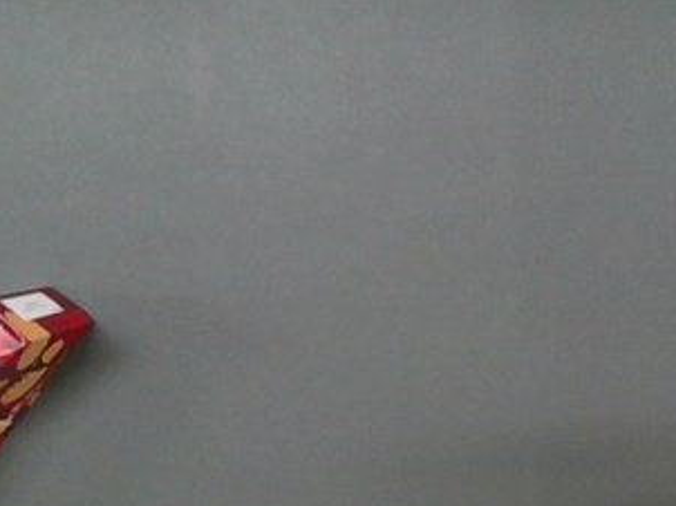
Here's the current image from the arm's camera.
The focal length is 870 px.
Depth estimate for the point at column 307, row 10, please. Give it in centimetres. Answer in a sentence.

That's 61.6 centimetres.

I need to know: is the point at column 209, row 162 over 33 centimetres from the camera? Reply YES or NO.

YES

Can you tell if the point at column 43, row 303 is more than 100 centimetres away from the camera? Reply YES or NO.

NO

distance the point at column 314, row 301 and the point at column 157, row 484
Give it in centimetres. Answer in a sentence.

My estimate is 18.1 centimetres.

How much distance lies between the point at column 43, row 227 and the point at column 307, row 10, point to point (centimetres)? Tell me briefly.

Approximately 23.9 centimetres.

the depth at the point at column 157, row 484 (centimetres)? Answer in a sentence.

I'd say 64.6 centimetres.

